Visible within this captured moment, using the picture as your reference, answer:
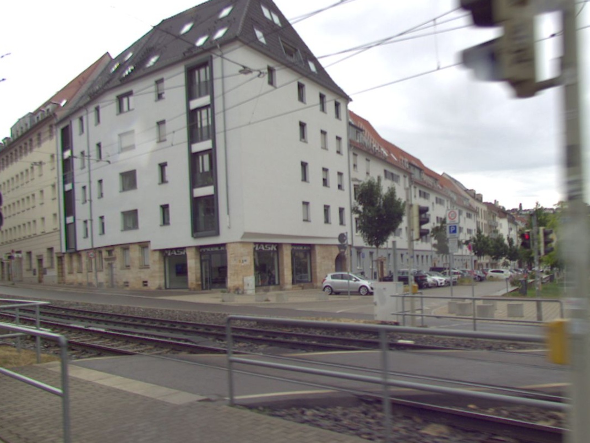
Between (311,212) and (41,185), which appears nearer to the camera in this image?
(311,212)

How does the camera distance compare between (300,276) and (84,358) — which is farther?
(300,276)

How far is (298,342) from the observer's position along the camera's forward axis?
43.6ft

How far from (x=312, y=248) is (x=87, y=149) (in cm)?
2256

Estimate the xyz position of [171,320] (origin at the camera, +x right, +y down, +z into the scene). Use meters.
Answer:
(-4.50, 3.54, 20.36)

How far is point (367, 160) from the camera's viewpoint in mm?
54866

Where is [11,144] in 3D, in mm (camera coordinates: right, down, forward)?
(-37087, -9628, 76523)

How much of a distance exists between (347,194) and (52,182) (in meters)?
31.0

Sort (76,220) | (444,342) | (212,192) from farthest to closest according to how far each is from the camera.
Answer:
(76,220) > (212,192) > (444,342)

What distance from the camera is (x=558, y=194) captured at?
2.33 meters

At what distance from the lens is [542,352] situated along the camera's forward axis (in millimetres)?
10295

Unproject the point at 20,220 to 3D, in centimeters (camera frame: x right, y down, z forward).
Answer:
(-3226, 2, 6806)

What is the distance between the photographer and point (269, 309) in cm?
2811

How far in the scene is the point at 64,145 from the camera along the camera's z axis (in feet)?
185

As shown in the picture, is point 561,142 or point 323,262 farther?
point 323,262

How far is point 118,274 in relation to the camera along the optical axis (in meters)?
46.3

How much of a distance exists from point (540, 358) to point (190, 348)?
719 cm

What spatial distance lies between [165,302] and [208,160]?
10.2 metres

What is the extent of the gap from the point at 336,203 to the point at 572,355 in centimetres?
3841

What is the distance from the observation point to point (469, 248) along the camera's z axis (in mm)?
23157

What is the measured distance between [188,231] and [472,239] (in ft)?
75.2

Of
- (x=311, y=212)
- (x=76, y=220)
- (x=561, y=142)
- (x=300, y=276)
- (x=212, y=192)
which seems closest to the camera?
(x=561, y=142)

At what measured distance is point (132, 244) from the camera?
1761 inches
